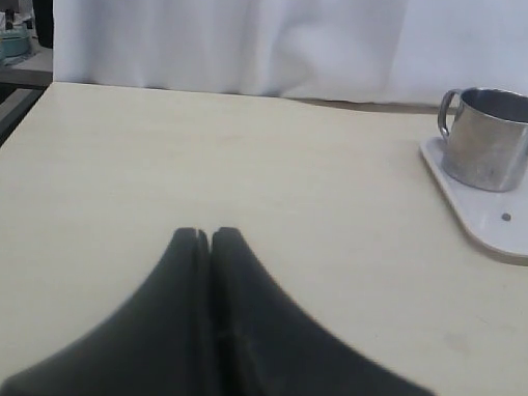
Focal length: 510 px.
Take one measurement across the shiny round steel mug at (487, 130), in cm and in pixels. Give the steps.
Physical size ≈ 10.7 cm
Endpoints: (469, 185), (501, 91)
Size in the image = √((501 - 469)² + (185 - 91)²) = 99 px
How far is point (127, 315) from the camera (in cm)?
7.7
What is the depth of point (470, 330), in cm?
37.3
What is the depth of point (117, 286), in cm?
39.6
